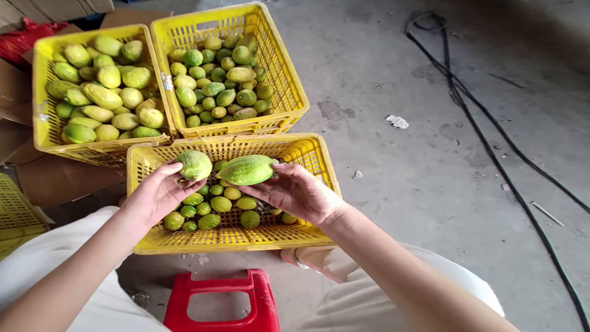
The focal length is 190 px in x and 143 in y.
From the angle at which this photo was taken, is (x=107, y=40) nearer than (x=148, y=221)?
No

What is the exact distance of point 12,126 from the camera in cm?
35.9

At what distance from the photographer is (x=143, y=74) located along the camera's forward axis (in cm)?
44.4

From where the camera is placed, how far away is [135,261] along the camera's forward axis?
0.502 m

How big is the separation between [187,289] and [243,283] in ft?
0.541

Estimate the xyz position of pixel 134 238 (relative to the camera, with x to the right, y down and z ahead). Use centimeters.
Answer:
(-18.6, 11.8, 18.0)

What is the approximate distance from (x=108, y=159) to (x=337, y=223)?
0.694 meters

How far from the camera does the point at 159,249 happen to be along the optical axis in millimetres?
342

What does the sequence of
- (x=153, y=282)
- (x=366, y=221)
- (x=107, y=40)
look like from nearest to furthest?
(x=366, y=221), (x=107, y=40), (x=153, y=282)

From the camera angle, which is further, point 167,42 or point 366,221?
point 167,42

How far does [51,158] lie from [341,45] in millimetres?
1364

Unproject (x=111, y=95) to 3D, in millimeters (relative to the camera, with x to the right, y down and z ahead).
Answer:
(-458, -254, 385)

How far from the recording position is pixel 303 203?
0.276 m

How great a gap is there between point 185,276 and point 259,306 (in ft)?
0.883

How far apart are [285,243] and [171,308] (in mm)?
373

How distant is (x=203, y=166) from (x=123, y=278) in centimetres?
72.9

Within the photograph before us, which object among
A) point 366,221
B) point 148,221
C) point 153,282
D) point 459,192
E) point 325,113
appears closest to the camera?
point 148,221

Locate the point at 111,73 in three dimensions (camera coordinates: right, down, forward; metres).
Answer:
(-0.474, -0.344, 0.402)

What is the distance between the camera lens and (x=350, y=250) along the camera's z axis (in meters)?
0.267

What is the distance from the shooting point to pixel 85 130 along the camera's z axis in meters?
0.340

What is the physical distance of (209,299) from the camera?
0.559m

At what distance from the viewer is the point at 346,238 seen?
0.264m

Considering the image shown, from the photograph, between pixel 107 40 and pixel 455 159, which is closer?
pixel 107 40
